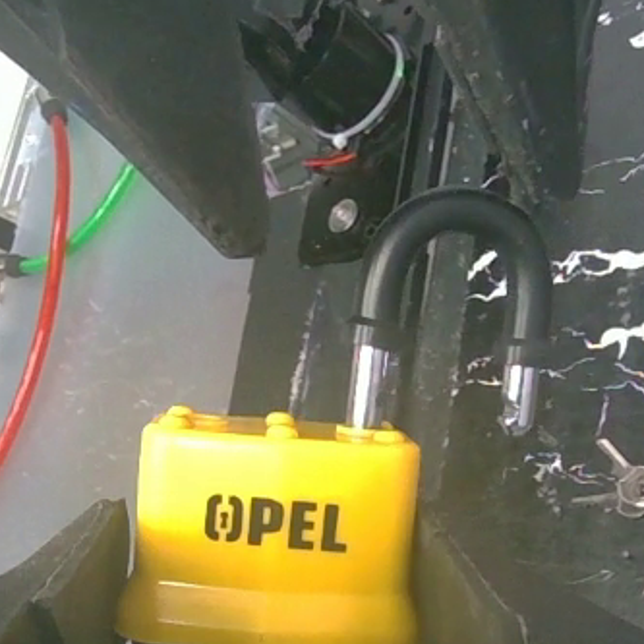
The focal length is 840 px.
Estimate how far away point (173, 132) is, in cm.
17.1
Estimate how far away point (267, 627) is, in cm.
12.7
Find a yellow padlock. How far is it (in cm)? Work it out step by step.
Position in the image: (273, 509)
Edge pixels: (138, 525), (410, 547)
Apparent size = √((410 - 138)² + (547 - 525)²) = 273 px
Real size ≈ 4.2 cm
Depth = focal length × real size / apparent size = 840 × 4.2 / 273 = 12.9 cm
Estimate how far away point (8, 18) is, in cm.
15.1
